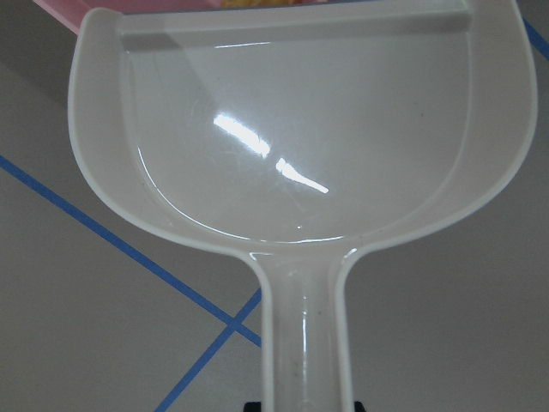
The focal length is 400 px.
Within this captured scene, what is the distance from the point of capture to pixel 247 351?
0.440 meters

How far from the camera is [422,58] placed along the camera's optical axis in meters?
0.218

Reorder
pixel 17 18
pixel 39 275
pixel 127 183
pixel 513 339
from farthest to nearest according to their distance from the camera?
pixel 513 339 > pixel 39 275 > pixel 17 18 > pixel 127 183

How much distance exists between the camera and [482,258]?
0.421 meters

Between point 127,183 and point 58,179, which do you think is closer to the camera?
point 127,183

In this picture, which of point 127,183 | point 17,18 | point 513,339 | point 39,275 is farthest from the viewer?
point 513,339

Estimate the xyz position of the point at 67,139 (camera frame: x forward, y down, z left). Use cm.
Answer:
(37.4, -6.5, 19.5)

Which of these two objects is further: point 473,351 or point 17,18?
point 473,351

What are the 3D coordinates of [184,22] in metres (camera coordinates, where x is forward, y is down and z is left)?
(0.221, -0.103, 0.050)

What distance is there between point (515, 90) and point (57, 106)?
1.192 ft

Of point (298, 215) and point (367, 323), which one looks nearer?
point (298, 215)

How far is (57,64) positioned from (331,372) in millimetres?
358

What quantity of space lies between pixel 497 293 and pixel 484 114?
0.296 meters

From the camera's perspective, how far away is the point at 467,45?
22.0 centimetres

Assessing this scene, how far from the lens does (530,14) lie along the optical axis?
36.1 cm

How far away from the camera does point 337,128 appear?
8.36 inches

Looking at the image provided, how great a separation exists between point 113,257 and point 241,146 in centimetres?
25.4

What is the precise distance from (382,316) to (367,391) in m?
0.097

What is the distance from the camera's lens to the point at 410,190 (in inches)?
8.01

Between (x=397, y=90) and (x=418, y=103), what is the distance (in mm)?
13

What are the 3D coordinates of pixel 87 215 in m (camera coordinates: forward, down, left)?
(0.394, 0.007, 0.185)

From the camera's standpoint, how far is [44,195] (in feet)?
1.271

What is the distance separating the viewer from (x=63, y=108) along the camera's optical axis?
1.204ft
